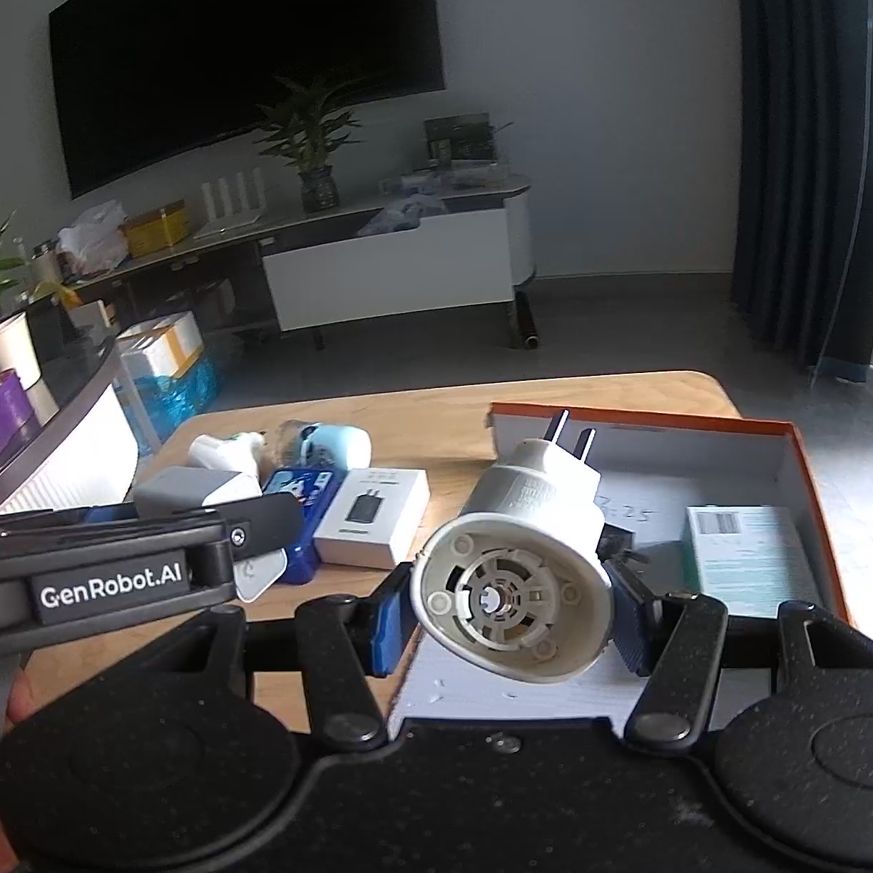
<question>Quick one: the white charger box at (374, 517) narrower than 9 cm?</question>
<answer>Yes</answer>
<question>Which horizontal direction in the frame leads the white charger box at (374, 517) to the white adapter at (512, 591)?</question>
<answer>Right</answer>
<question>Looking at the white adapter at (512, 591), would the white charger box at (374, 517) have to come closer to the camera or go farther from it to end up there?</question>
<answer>Closer</answer>
